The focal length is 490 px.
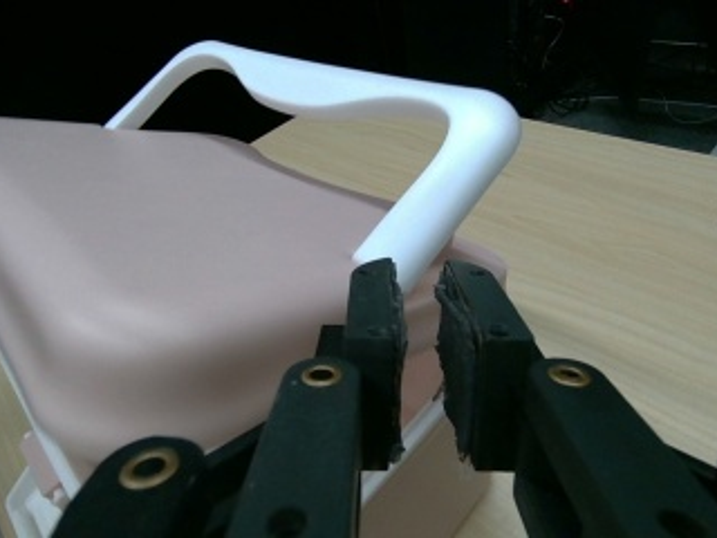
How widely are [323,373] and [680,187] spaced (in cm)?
46.6

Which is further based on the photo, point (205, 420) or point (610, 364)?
point (610, 364)

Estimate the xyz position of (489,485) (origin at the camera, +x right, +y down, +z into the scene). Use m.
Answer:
(0.073, 0.121, 0.269)

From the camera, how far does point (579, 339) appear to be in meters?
0.328

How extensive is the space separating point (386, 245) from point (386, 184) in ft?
1.318

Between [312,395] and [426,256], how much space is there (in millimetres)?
71

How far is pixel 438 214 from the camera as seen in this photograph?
0.431 feet

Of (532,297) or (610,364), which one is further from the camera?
(532,297)

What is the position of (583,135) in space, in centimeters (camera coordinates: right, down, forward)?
(24.2, -14.4, 51.3)

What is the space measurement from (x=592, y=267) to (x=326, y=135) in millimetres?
379

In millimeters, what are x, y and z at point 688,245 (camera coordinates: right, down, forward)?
(260, -19, 371)

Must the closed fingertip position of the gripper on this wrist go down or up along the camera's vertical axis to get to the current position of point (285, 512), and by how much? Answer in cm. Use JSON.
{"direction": "down", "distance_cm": 1.7}

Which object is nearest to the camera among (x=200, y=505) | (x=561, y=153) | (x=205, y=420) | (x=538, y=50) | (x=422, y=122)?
(x=200, y=505)

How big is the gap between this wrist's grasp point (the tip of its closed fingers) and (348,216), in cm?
7.9

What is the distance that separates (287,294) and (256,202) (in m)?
0.084

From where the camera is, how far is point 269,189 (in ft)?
0.671

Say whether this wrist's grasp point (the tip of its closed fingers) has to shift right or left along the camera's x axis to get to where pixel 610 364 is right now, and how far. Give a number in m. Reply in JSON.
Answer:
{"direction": "right", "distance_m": 0.151}

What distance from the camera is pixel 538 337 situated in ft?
1.103

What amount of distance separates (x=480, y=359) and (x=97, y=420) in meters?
0.070

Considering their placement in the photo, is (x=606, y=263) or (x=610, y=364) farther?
(x=606, y=263)

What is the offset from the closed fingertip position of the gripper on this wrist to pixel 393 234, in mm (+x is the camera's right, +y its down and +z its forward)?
(-4, -15, 12)

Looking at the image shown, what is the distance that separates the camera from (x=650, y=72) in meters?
1.898

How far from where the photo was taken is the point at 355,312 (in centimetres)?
8.1

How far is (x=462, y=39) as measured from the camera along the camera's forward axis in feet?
4.909

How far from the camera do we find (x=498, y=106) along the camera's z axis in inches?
6.13

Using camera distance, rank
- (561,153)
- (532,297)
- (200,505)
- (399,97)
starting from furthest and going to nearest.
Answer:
(561,153) > (532,297) > (399,97) > (200,505)

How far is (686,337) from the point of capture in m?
0.313
